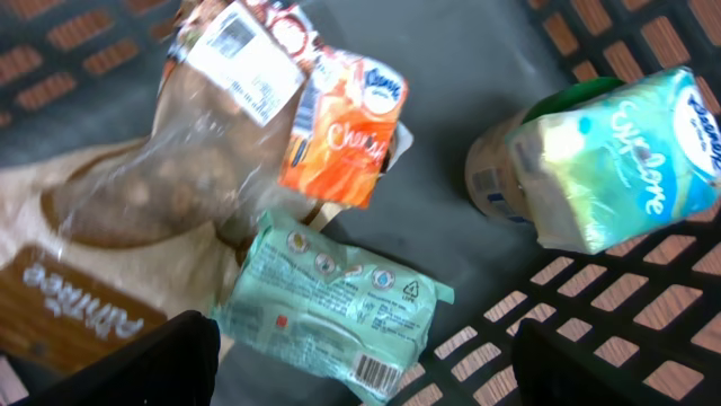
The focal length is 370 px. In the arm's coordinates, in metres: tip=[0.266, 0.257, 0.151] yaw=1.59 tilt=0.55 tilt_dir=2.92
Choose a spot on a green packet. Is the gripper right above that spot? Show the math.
Green packet: at (337, 299)
Going straight down, the gripper lands at: (332, 281)
Error right in the image ≈ 0.003 m
Error up in the image ≈ -0.010 m
Image right, in the arm's axes = (cos(yaw), sin(yaw)) = (cos(1.59), sin(1.59)) = (-0.019, 1.000)
Image up, in the arm's axes = (-sin(yaw), cos(yaw)) = (-1.000, -0.019)
Move = error right × image right + error up × image up = 0.003 × (-0.019, 1.000) + (-0.010) × (-1.000, -0.019) = (0.010, 0.003) m
Target = tip + move = (0.266, 0.257) + (0.010, 0.003) = (0.276, 0.260) m
Distance to move = √(0.010² + 0.003²) = 0.010 m
Lined up (within 0.02 m)? 0.010 < 0.02, so yes
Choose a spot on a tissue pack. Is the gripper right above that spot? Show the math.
Tissue pack: at (614, 158)
Going straight down, the gripper lands at: (332, 281)
Error right in the image ≈ 0.095 m
Error up in the image ≈ 0.053 m
Image right, in the arm's axes = (cos(yaw), sin(yaw)) = (cos(1.59), sin(1.59)) = (-0.019, 1.000)
Image up, in the arm's axes = (-sin(yaw), cos(yaw)) = (-1.000, -0.019)
Move = error right × image right + error up × image up = 0.095 × (-0.019, 1.000) + 0.053 × (-1.000, -0.019) = (-0.055, 0.094) m
Target = tip + move = (0.266, 0.257) + (-0.055, 0.094) = (0.211, 0.351) m
Distance to move = √((-0.055)² + 0.094²) = 0.109 m
Lined up (within 0.02 m)? 0.109 ≥ 0.02, so no
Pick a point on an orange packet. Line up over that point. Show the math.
Orange packet: at (343, 134)
Going straight down, the gripper lands at: (332, 281)
Error right in the image ≈ 0.002 m
Error up in the image ≈ 0.073 m
Image right, in the arm's axes = (cos(yaw), sin(yaw)) = (cos(1.59), sin(1.59)) = (-0.019, 1.000)
Image up, in the arm's axes = (-sin(yaw), cos(yaw)) = (-1.000, -0.019)
Move = error right × image right + error up × image up = 0.002 × (-0.019, 1.000) + 0.073 × (-1.000, -0.019) = (-0.073, 0.001) m
Target = tip + move = (0.266, 0.257) + (-0.073, 0.001) = (0.193, 0.258) m
Distance to move = √((-0.073)² + 0.001²) = 0.073 m
Lined up before moving (within 0.02 m)? 0.073 ≥ 0.02, so no
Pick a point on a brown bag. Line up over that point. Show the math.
Brown bag: at (124, 214)
Going straight down, the gripper lands at: (332, 281)
Error right in the image ≈ -0.101 m
Error up in the image ≈ 0.034 m
Image right, in the arm's axes = (cos(yaw), sin(yaw)) = (cos(1.59), sin(1.59)) = (-0.019, 1.000)
Image up, in the arm's axes = (-sin(yaw), cos(yaw)) = (-1.000, -0.019)
Move = error right × image right + error up × image up = -0.101 × (-0.019, 1.000) + 0.034 × (-1.000, -0.019) = (-0.032, -0.102) m
Target = tip + move = (0.266, 0.257) + (-0.032, -0.102) = (0.234, 0.155) m
Distance to move = √((-0.032)² + (-0.102)²) = 0.107 m
Lined up before moving (within 0.02 m)? 0.107 ≥ 0.02, so no
